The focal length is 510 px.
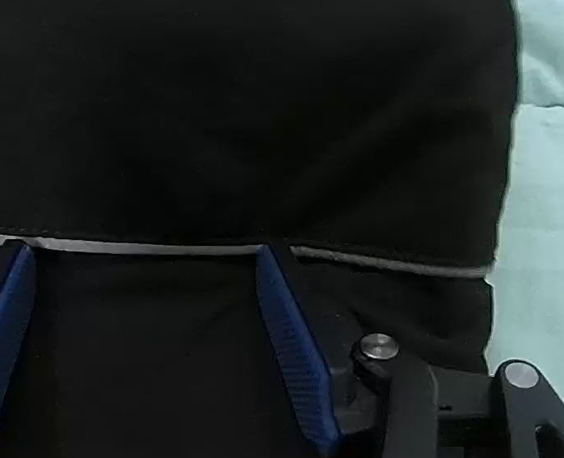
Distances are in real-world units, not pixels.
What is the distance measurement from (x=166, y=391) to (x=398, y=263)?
0.200 feet

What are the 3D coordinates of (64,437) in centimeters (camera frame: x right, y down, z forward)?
(-4.3, 4.8, 9.7)

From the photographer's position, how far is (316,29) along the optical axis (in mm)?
107

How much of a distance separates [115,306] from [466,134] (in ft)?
0.302

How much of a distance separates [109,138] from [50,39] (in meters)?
0.027

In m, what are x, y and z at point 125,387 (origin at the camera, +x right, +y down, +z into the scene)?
(-0.032, 0.036, 0.105)

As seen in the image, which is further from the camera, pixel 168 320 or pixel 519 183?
pixel 519 183

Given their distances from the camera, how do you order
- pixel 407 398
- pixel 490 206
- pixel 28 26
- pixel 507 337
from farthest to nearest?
pixel 507 337, pixel 490 206, pixel 28 26, pixel 407 398

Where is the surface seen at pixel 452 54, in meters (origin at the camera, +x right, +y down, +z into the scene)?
(0.043, -0.039, 0.113)

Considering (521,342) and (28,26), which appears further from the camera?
(521,342)

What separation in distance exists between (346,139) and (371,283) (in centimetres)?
3.5

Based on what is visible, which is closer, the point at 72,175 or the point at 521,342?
the point at 72,175

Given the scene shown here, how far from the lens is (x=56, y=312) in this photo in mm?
106

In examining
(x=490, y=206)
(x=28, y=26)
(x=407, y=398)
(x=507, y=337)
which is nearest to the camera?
(x=407, y=398)

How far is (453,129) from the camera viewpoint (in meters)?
0.117

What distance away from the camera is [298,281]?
103 millimetres

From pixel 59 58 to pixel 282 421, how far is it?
97mm

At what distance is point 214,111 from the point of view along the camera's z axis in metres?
0.111

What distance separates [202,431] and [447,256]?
6.9 cm

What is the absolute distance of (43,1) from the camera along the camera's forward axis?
0.320 feet

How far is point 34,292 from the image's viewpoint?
0.104 m

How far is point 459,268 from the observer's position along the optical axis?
12.1 cm

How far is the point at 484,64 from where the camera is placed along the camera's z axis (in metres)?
0.115
